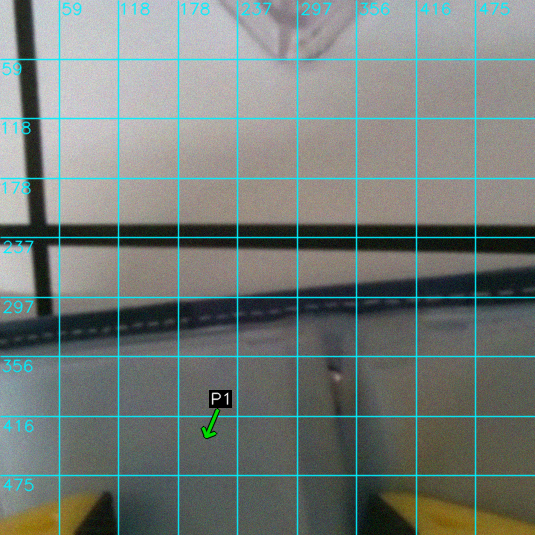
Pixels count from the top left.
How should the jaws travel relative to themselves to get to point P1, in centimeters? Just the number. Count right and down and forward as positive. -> -0.6, -1.5, 0.3
